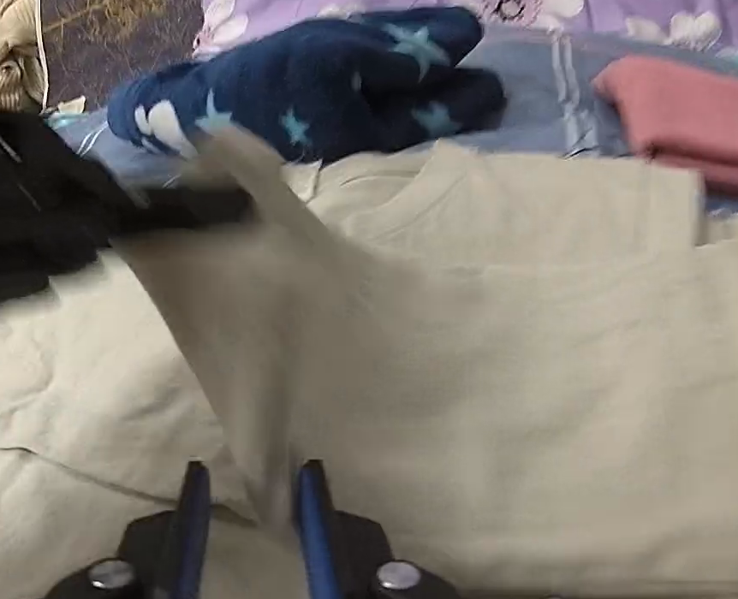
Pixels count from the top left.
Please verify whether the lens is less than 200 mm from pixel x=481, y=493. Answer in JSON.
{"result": true}
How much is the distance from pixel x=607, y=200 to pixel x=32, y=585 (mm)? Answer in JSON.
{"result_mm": 279}
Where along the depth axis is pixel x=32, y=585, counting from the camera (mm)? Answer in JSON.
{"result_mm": 134}
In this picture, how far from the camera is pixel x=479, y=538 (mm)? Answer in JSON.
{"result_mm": 126}
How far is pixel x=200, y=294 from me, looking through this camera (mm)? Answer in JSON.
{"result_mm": 136}
